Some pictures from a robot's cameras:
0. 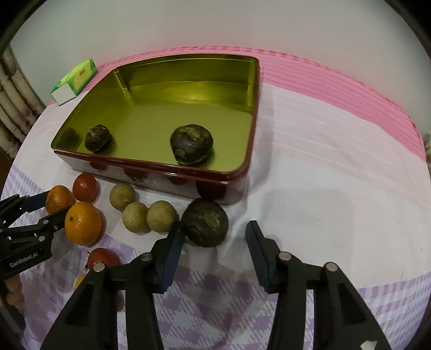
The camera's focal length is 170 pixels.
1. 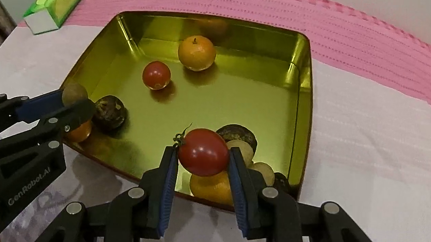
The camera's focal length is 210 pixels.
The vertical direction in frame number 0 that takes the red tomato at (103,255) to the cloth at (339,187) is up.
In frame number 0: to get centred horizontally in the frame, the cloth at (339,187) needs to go left.
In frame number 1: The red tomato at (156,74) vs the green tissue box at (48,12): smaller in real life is the red tomato.
